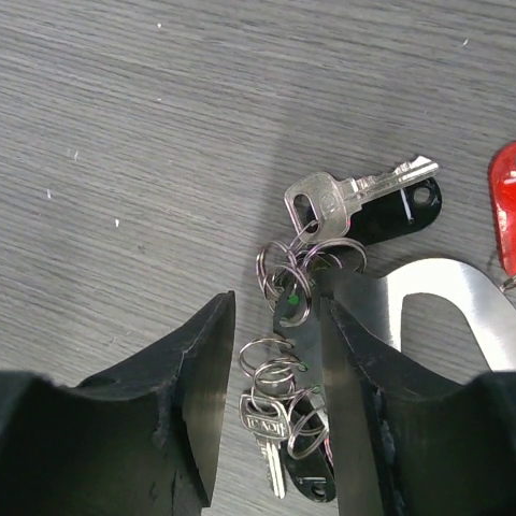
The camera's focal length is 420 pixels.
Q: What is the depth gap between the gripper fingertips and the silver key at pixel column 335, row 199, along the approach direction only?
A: Along the gripper's pointing direction, the silver key at pixel column 335, row 199 lies ahead of the fingertips by 2.9 cm.
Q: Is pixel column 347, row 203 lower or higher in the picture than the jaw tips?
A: In the picture, pixel column 347, row 203 appears higher than the jaw tips.
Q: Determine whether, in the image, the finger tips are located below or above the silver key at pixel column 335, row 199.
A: In the image, the finger tips are below the silver key at pixel column 335, row 199.
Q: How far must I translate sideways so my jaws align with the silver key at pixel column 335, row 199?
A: Measured sideways from the fingers, the position of the silver key at pixel column 335, row 199 is 2.1 cm to the right.
